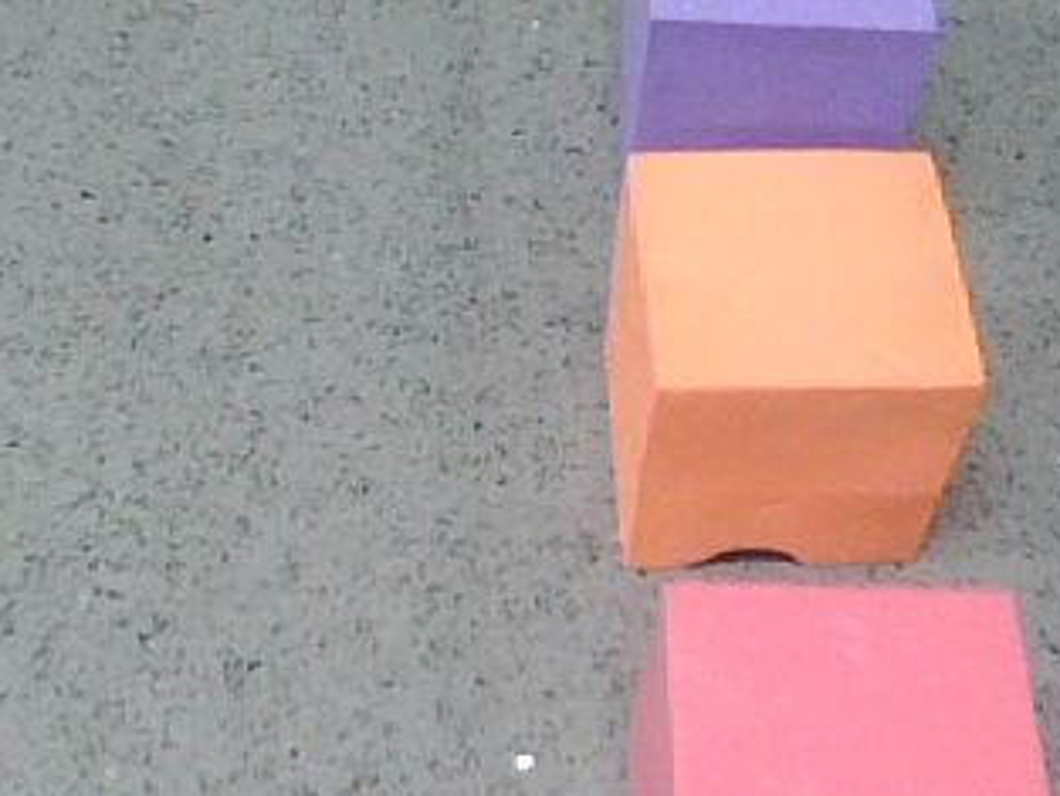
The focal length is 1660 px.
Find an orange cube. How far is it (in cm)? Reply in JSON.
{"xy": [797, 384], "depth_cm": 30.3}
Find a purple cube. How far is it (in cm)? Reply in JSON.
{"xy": [777, 28], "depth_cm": 35.4}
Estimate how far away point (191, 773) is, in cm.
32.2
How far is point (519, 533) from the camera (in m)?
0.355
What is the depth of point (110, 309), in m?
0.382
